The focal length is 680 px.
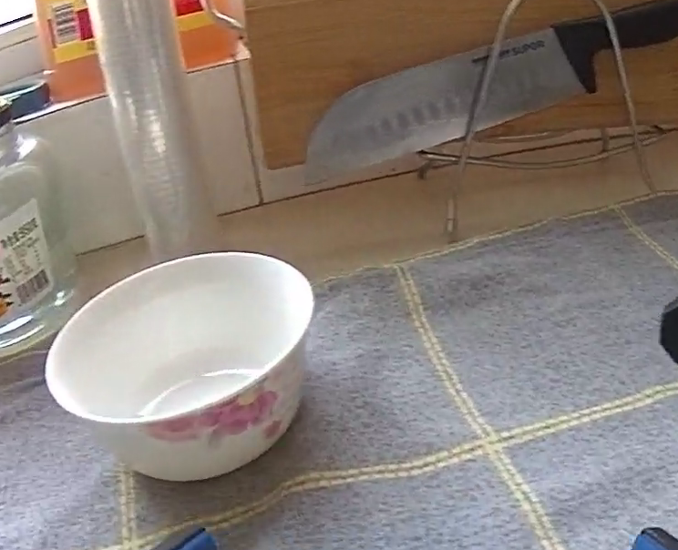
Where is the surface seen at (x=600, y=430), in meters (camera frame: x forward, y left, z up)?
(0.252, -0.104, -0.061)

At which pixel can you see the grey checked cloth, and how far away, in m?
[478, 346], 0.310 m

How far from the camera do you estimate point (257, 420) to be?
0.24 m

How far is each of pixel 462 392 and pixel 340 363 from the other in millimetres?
57

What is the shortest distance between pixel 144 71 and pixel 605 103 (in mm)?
277

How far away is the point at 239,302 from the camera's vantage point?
0.998 feet

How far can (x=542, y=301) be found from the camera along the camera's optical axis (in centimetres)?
33.0

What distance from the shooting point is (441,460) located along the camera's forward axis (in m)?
0.25

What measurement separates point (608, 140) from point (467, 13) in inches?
7.44

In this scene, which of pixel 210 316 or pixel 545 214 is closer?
pixel 210 316

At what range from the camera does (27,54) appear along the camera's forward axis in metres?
0.50

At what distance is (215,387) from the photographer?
0.30 m

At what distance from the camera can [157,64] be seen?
0.36m

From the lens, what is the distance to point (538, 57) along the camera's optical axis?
0.39 metres

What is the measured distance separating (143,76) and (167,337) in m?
0.15

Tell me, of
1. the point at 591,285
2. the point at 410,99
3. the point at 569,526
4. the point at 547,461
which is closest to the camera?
the point at 569,526

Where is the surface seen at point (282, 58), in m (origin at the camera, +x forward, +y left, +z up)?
(0.385, 0.035, 0.127)

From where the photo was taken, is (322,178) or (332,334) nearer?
(332,334)
